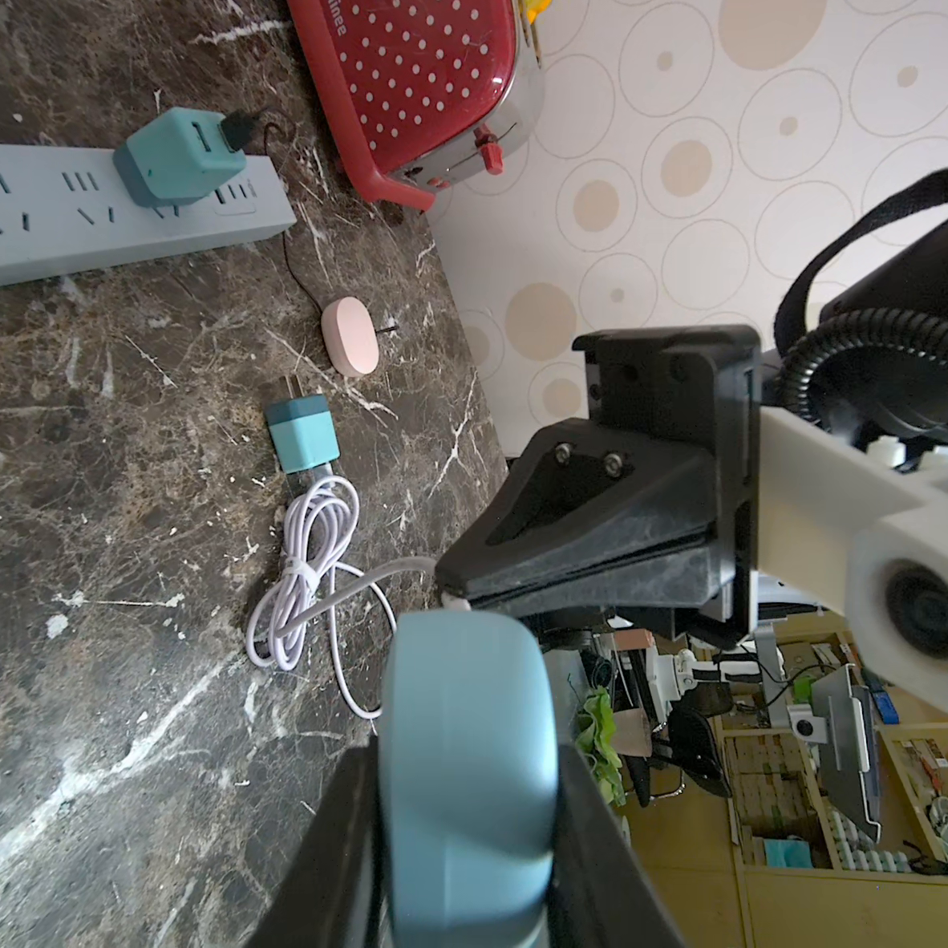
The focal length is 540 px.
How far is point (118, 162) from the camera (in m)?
0.260
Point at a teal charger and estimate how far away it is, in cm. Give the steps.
Location: (175, 157)
Edges: (130, 192), (223, 127)
Span in pixels = sqrt((223 - 130)^2 + (192 - 127)^2) = 113 px
Real span: about 5.4 cm
Distance = focal length * real span / span in pixels = 540 * 5.4 / 113 = 25.8 cm
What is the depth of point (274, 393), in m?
0.379
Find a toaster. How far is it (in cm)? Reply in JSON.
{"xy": [421, 57], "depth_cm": 45.8}
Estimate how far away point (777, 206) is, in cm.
65.4
